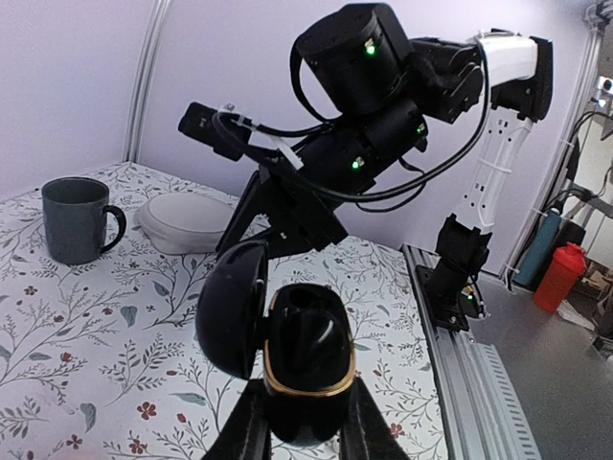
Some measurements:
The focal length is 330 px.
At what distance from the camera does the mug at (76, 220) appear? 31.3cm
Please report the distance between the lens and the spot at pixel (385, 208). 71.8cm
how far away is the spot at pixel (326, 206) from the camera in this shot 23.9cm
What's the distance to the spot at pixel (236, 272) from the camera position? 8.5cm
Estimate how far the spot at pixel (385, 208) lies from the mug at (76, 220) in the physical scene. 60.2cm
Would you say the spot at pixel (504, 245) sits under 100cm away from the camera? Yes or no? Yes
